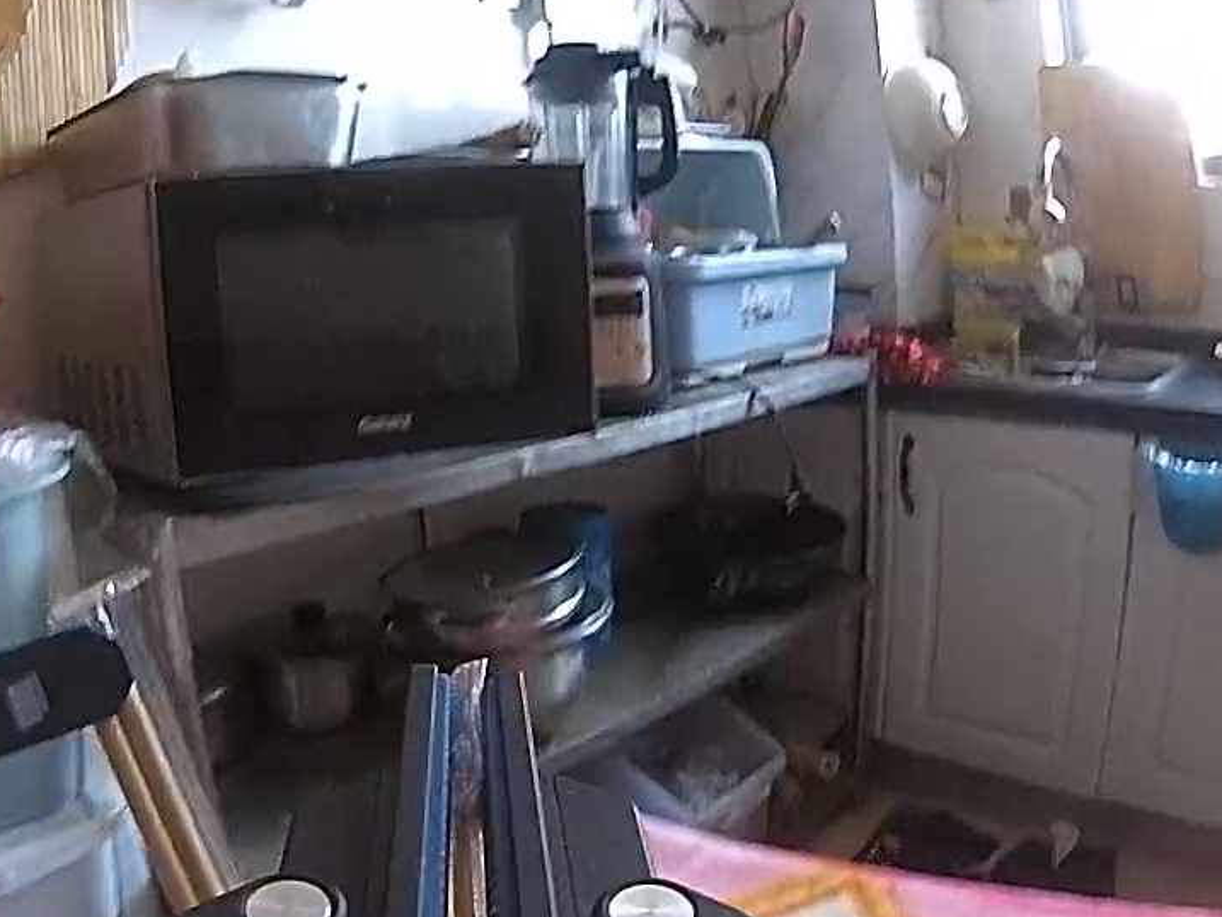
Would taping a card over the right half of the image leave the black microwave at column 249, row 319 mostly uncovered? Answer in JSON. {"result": "yes"}
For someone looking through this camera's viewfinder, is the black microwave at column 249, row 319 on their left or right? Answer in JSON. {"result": "left"}
